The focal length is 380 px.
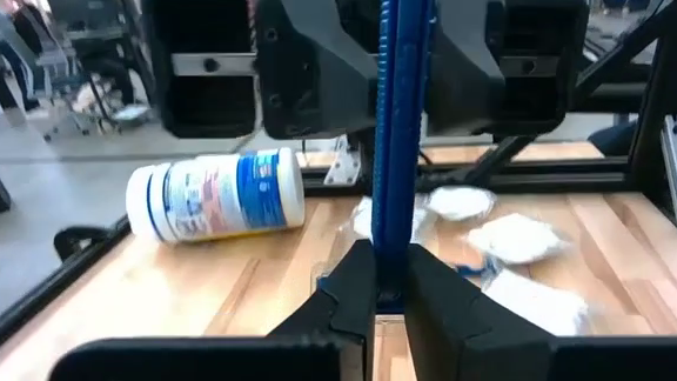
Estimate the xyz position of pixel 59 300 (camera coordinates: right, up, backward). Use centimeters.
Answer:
(-32.9, -13.0, -45.6)

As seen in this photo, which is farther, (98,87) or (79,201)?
(98,87)

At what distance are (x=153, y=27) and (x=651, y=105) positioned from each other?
1.772 ft

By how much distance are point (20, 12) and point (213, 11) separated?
15.749ft

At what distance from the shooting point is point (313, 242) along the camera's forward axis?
0.49 meters

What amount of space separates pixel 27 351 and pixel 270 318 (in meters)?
0.25

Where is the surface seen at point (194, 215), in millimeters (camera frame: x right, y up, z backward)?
(-177, -31, -475)

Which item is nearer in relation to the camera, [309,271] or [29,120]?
[309,271]

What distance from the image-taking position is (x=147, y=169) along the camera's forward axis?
0.50m

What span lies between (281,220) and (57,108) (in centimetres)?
463.2

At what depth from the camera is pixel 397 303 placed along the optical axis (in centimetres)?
9.6

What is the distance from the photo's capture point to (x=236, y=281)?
44.5 cm

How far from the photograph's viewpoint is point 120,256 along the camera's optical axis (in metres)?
0.52

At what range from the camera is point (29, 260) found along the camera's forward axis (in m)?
2.09

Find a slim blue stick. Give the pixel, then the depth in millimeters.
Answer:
[397,129], 85 millimeters

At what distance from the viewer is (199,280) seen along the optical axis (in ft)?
1.49

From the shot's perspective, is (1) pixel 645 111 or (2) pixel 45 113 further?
(2) pixel 45 113

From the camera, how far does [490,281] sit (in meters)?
0.38
